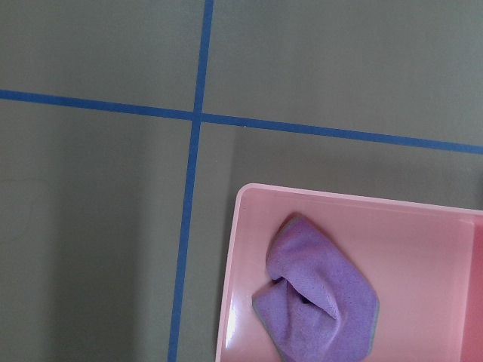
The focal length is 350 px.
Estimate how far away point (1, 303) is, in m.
0.380
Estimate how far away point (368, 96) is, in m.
0.424
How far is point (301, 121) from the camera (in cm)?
41.5
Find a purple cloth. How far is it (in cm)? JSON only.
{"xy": [318, 313], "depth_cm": 35.2}
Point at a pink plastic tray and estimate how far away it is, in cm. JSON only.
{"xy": [418, 252], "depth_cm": 42.7}
